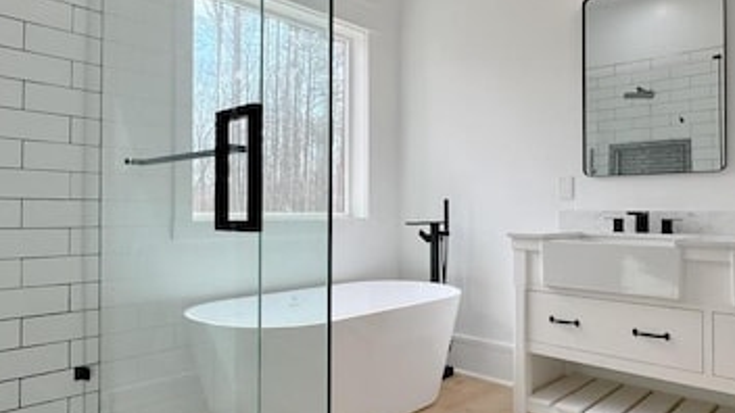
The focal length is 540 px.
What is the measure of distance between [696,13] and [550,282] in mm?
1404

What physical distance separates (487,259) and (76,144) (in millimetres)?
2195

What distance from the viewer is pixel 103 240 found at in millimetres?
2013

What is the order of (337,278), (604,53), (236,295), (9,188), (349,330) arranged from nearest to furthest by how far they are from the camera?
(236,295), (9,188), (349,330), (604,53), (337,278)

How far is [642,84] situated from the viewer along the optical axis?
8.48ft

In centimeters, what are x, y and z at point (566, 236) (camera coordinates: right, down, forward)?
(94, 14, 254)

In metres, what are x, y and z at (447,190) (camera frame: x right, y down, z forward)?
(0.50, -0.10, 3.35)

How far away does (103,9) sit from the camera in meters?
1.99

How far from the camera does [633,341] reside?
2122 mm

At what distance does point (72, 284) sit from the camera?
78.8 inches

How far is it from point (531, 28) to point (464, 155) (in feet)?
2.65

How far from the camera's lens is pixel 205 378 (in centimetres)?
158

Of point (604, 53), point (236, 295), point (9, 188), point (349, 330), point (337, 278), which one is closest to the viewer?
point (236, 295)

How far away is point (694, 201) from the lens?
7.98 feet

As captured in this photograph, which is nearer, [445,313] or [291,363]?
[291,363]

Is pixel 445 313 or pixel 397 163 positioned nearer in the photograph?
pixel 445 313

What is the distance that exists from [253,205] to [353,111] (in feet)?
7.42

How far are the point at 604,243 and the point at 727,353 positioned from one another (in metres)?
0.57

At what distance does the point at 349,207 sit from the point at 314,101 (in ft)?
6.84

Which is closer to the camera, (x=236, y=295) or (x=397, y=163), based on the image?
(x=236, y=295)

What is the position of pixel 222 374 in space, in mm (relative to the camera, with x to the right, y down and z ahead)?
(-417, 482, 1543)

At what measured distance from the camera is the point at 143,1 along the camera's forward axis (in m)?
1.79

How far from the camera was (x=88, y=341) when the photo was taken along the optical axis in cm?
203
